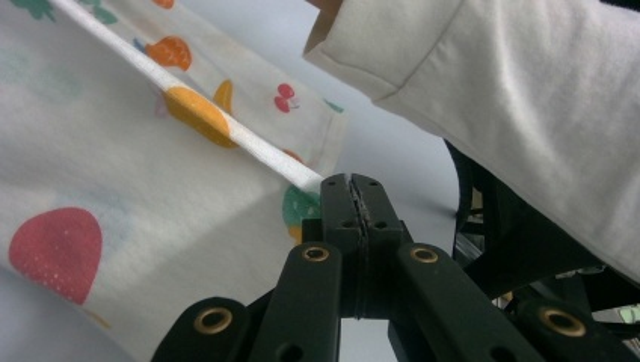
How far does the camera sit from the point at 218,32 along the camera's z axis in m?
0.252

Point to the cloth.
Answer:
(113,187)

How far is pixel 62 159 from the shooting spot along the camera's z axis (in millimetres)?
140

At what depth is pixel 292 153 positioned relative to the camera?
0.751 ft

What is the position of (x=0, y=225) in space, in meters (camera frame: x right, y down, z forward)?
(-0.105, 0.015, 0.107)

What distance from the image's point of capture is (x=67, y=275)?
129 mm

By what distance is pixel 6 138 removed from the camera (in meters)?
0.129

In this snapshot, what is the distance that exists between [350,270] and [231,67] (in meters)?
0.203

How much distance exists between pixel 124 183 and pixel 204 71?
0.103 m

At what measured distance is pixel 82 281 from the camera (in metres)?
0.127

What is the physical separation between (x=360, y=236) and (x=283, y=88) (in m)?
0.205

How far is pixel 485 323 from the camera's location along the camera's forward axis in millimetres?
54

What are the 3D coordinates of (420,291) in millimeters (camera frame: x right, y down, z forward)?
(19, 21, 62)

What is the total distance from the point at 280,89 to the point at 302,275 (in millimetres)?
214

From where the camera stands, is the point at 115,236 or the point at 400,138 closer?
the point at 115,236

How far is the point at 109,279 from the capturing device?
11.9cm

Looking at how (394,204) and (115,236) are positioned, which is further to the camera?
(394,204)

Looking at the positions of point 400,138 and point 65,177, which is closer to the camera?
point 65,177
